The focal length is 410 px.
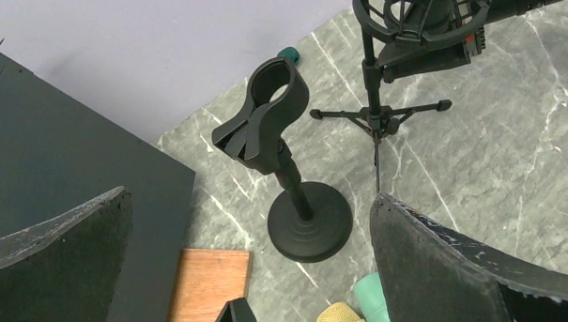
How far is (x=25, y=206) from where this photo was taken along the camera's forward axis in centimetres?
38.2

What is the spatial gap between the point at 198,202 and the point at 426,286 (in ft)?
1.697

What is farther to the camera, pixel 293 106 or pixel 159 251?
pixel 159 251

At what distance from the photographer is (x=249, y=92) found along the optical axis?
0.348m

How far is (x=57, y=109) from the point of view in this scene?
1.438ft

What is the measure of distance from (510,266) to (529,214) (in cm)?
45.5

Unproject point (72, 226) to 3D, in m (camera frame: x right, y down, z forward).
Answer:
(-0.053, 0.016, 0.099)

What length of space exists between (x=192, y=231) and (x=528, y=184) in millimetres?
432

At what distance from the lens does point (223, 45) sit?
65.2 centimetres

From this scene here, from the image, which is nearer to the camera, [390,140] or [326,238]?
[326,238]

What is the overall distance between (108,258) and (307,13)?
0.659m

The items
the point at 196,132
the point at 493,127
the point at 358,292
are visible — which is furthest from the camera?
the point at 196,132

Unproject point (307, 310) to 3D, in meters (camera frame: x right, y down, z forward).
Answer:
(0.027, 0.173, 0.475)

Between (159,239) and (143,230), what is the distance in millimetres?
25

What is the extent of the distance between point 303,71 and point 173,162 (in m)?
0.275

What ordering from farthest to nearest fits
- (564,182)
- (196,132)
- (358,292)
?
1. (196,132)
2. (564,182)
3. (358,292)

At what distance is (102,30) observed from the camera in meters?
0.532

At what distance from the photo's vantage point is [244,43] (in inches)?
26.50

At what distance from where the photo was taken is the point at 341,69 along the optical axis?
0.669 m

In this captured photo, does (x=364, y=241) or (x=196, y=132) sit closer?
(x=364, y=241)

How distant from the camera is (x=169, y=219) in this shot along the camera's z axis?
0.524 metres

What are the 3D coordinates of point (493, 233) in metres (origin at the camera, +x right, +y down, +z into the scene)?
(0.239, 0.082, 0.473)

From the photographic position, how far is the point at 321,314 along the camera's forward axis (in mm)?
432
